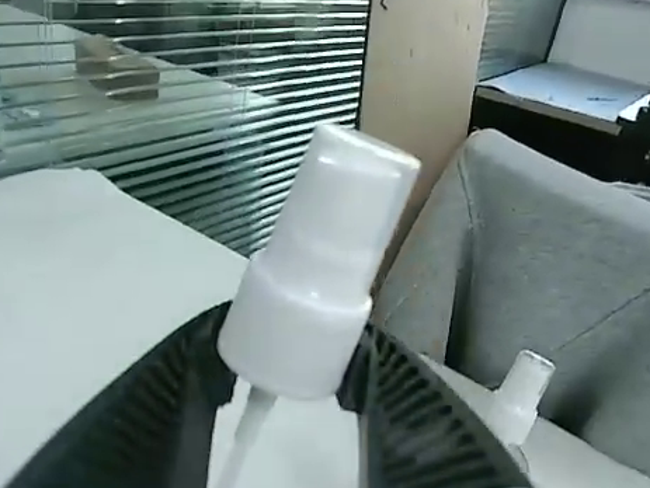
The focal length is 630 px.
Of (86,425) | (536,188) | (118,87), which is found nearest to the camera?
(86,425)

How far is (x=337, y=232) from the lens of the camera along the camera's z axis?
4.53 inches

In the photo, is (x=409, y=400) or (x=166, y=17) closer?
(x=409, y=400)

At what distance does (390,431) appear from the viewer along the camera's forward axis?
0.313ft

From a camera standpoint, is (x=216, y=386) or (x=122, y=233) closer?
(x=216, y=386)

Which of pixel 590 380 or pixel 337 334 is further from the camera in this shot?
pixel 590 380

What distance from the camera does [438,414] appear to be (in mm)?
99

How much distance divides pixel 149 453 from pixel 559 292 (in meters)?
0.47

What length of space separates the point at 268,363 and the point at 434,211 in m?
0.44

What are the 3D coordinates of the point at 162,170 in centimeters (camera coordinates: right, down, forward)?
(-23.8, -10.8, 91.4)

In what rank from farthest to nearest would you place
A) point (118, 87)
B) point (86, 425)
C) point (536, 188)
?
point (118, 87), point (536, 188), point (86, 425)

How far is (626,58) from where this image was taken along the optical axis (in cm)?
215.2

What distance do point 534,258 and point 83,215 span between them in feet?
1.43

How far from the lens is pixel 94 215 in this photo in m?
0.65

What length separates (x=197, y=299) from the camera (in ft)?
1.82

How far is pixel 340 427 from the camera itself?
0.48 metres

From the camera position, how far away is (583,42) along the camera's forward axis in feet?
7.24

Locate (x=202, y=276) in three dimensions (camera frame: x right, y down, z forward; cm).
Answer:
(-11.4, 3.1, 58.5)

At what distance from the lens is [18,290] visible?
520mm

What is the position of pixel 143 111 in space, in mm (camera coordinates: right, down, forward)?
(-247, -181, 853)

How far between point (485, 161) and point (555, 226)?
7.5cm

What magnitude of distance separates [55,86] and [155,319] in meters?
0.38

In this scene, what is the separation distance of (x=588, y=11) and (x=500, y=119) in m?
0.71
